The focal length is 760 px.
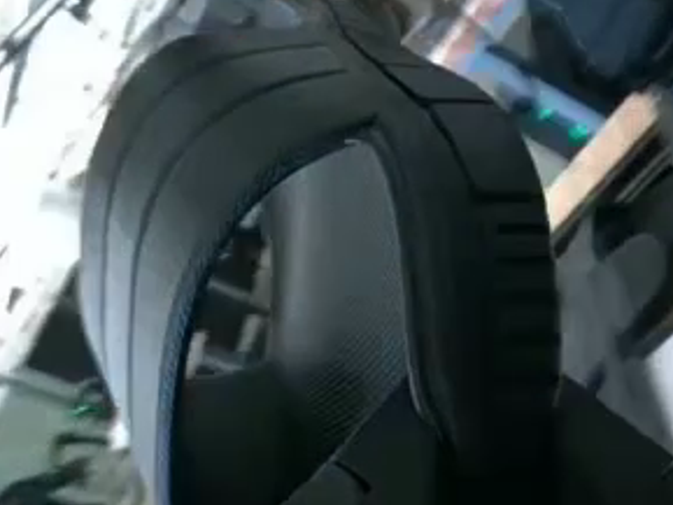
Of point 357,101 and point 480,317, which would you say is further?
point 357,101

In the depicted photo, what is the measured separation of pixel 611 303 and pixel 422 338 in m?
0.568

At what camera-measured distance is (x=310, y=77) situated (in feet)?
0.399

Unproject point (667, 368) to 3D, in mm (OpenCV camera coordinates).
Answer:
(182, 64, 395)

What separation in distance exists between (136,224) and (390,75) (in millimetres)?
51

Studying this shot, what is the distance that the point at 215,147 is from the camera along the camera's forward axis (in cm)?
12.2

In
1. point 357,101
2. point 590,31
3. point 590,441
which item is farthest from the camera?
point 590,31

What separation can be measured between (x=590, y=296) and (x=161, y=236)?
58.8 centimetres

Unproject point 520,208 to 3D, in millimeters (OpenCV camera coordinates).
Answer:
(23, -6, 92)

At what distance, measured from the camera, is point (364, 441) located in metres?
0.079

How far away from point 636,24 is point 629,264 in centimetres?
21.3

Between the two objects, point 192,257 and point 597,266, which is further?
point 597,266

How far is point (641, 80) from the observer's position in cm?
68.7

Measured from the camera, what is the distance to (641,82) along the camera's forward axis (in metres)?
0.689

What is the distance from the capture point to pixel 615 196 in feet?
2.610

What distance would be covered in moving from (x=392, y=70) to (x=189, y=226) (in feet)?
0.129

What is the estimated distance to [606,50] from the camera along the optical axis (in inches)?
25.87

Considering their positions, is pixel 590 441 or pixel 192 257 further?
pixel 192 257

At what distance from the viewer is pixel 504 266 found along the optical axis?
0.090 m

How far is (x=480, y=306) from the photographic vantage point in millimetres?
89

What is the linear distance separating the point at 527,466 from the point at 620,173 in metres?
0.788

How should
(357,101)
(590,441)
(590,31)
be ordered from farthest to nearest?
(590,31) → (357,101) → (590,441)

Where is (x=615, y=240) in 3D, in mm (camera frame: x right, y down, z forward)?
(268, -11, 699)
